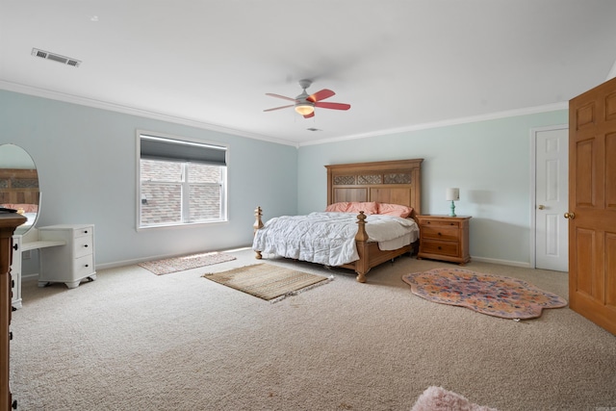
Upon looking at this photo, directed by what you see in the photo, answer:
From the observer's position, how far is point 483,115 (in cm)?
479

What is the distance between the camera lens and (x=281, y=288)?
11.4 ft

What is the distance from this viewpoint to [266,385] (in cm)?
172

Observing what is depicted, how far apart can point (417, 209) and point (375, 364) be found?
3965 millimetres

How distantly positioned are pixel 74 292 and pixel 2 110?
2373mm

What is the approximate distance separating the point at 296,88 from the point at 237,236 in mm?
3519

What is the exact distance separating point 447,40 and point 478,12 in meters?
0.40

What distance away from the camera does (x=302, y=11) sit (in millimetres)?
2154

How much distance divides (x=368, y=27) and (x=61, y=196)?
14.3 feet

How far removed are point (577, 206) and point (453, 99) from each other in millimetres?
2074

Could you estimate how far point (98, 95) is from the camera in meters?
3.97

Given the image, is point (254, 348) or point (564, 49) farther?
point (564, 49)

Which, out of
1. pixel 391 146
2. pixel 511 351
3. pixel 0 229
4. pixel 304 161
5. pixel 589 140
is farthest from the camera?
pixel 304 161

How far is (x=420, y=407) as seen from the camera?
1.49 metres

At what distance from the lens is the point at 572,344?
216cm

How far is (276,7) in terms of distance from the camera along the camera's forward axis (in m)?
2.11

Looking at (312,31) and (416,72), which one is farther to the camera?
(416,72)

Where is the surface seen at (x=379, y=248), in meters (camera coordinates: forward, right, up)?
(4.18, 1.02, -0.62)

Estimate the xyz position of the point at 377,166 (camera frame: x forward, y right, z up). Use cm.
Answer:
(591, 141, 80)

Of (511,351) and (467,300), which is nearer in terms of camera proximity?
(511,351)

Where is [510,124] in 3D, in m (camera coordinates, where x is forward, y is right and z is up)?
(4.59, 3.18, 1.27)

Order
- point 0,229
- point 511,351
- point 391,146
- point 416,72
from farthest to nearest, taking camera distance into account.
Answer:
point 391,146 > point 416,72 > point 511,351 > point 0,229

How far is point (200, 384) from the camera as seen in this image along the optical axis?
5.67 ft
